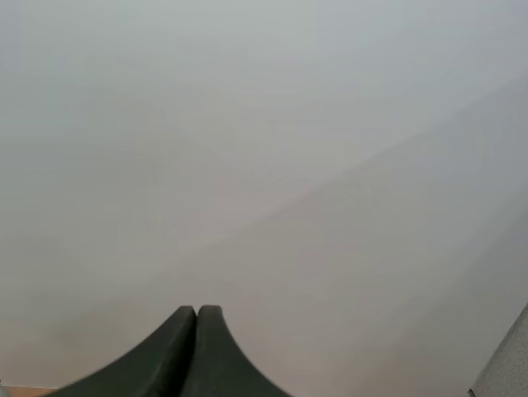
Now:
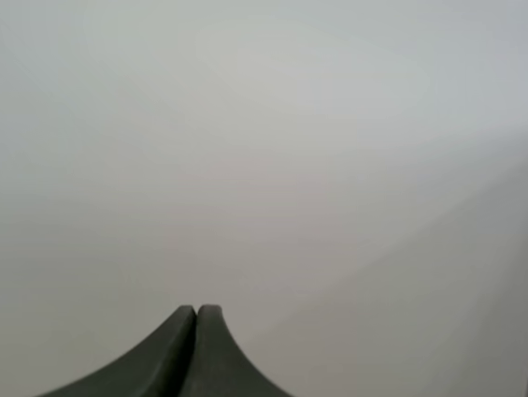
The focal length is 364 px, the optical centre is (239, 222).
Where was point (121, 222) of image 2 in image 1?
[75, 71]
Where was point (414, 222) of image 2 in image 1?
[476, 84]
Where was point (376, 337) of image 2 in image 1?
[392, 224]
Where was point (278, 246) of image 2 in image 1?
[286, 111]
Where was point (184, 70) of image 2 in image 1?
out of view
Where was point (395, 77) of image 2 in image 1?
out of view
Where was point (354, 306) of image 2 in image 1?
[374, 189]
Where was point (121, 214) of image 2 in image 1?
[73, 59]
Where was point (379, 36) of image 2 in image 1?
out of view
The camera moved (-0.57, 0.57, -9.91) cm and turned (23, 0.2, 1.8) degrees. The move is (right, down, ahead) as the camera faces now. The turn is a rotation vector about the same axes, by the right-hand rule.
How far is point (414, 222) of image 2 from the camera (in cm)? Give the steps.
In image 1: (476, 84)
Lens distortion: small
Corrected for the turn = (476, 84) rotated by (-23, -0.2, -1.8) degrees = (456, 230)
Parallax in x = 456 − 414 = 42 px
Pixels from centre = 456 − 239 = 217 px
Depth = (focal length × move right − pixels from centre × move ahead) / parallax = (364 × (-0.57) − 217 × (-9.91)) / 42 = (-207.48 − (-2150.47)) / 42 = 1942.99 / 42 = 46.3 cm
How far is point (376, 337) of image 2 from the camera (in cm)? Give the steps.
In image 1: (392, 224)
Lens distortion: small
Corrected for the turn = (392, 224) rotated by (-23, -0.2, -1.8) degrees = (406, 373)
Parallax in y = 373 − 337 = 36 px
Pixels from centre = 373 − 222 = 151 px
Depth = (focal length × move down − pixels from centre × move ahead) / parallax = (364 × 0.57 − 151 × (-9.91)) / 36 = (207.48 − (-1496.41)) / 36 = 1703.89 / 36 = 47.3 cm
